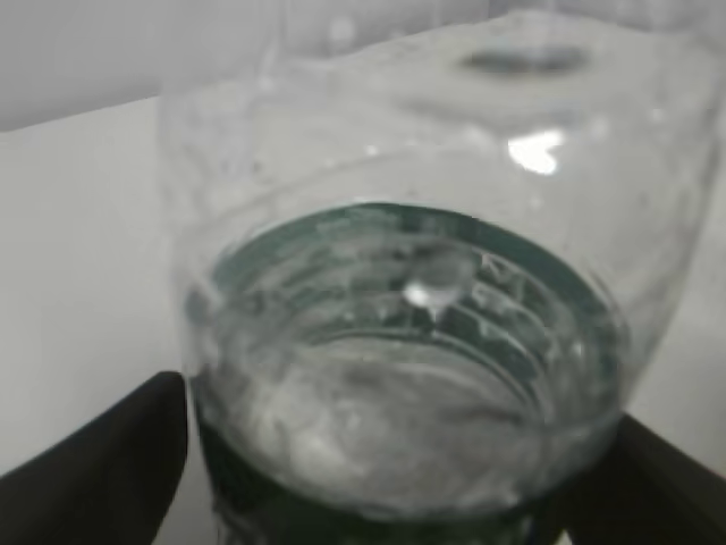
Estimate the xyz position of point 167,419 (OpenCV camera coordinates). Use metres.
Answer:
(-0.037, 0.032, 0.107)

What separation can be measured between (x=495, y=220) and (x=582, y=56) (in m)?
0.344

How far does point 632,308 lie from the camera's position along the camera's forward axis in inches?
8.44

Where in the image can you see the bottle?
(408, 342)

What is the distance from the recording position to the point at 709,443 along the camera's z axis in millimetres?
163

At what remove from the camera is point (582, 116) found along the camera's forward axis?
39.2 cm

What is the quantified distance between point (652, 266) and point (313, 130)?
0.199 m

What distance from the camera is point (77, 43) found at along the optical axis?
0.333 meters

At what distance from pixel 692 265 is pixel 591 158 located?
0.359ft

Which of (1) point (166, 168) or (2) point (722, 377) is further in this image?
(1) point (166, 168)

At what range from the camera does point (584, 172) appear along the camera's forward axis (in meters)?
0.316

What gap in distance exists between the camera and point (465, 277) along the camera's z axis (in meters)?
0.221

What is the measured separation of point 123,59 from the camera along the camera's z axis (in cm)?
35.7

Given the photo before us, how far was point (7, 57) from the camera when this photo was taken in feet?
1.014

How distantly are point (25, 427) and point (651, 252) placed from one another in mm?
245

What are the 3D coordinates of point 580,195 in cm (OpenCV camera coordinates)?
(11.3, -3.0, 29.2)

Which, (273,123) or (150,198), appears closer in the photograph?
(150,198)

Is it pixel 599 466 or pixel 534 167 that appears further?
pixel 534 167
